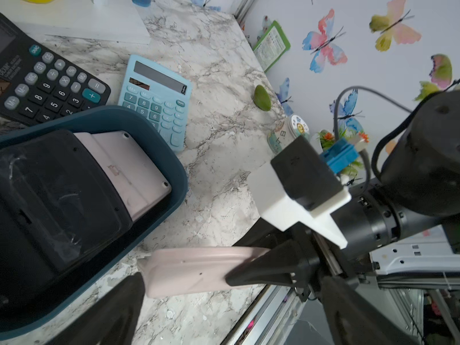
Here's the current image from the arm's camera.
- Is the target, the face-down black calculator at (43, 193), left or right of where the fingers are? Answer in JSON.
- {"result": "left"}
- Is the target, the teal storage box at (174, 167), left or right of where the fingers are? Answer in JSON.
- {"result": "left"}
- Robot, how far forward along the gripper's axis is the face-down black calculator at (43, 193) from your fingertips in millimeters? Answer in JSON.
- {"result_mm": 86}
